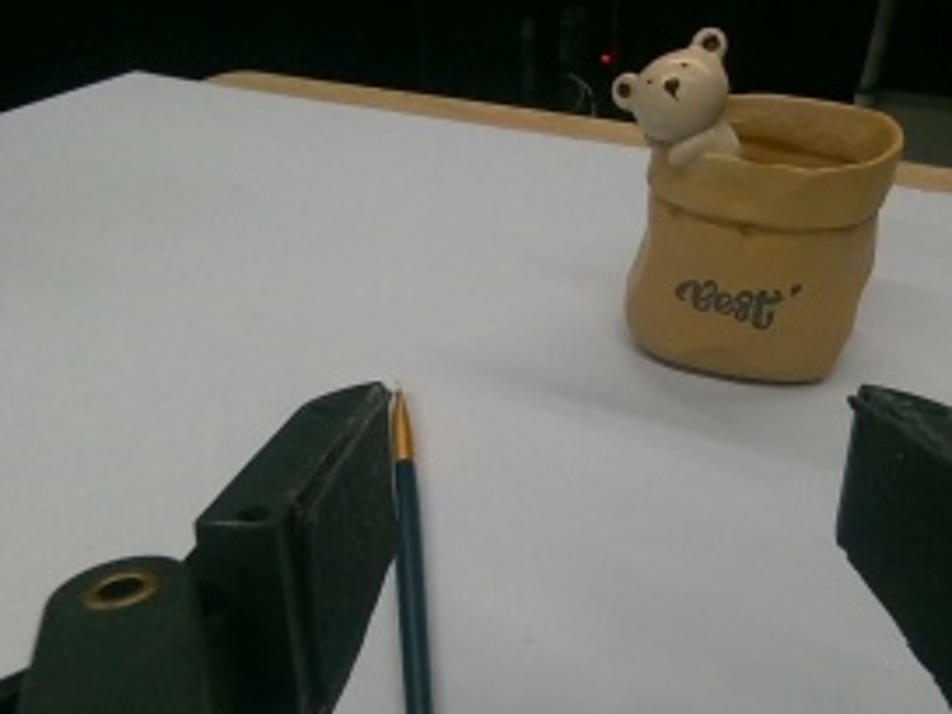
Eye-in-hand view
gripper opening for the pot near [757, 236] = 7 cm.
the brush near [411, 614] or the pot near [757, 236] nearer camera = The brush.
